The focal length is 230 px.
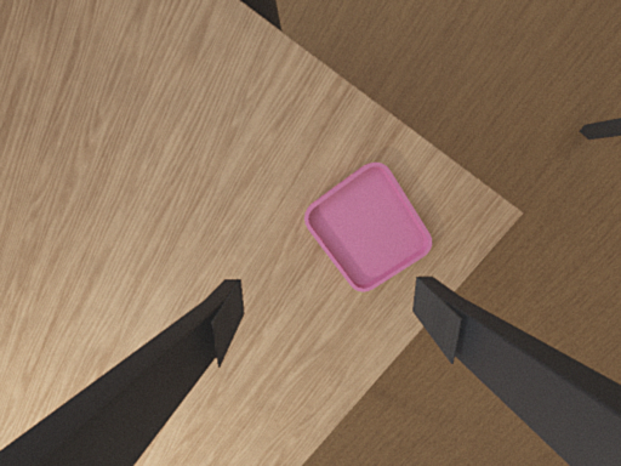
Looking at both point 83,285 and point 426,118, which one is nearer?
point 83,285

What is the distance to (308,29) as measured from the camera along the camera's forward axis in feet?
3.527

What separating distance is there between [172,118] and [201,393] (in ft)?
1.855

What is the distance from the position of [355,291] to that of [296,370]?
224 millimetres

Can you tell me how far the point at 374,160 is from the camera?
0.389 meters

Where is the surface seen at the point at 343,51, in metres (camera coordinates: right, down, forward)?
(0.161, -0.875, 1.097)

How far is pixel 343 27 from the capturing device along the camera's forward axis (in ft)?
3.520

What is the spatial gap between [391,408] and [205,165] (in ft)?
6.538

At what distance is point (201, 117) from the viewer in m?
0.373

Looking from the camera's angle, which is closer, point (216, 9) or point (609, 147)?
point (216, 9)

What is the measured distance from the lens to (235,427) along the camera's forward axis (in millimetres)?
533

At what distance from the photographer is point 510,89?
44.70 inches

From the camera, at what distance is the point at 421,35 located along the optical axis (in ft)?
3.546

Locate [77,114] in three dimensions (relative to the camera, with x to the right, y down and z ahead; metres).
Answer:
(-0.382, -0.194, 0.372)

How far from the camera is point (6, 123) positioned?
1.230ft

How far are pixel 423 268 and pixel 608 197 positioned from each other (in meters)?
1.681

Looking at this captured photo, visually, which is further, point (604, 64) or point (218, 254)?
point (604, 64)

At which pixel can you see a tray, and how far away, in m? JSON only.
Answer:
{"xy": [368, 227], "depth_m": 0.414}
